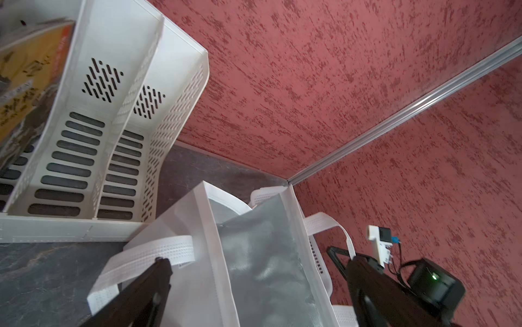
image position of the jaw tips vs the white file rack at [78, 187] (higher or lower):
lower
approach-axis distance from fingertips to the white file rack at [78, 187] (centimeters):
21.3
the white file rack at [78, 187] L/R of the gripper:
left
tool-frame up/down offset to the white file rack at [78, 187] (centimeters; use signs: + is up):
-10.0
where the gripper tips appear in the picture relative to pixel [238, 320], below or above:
above
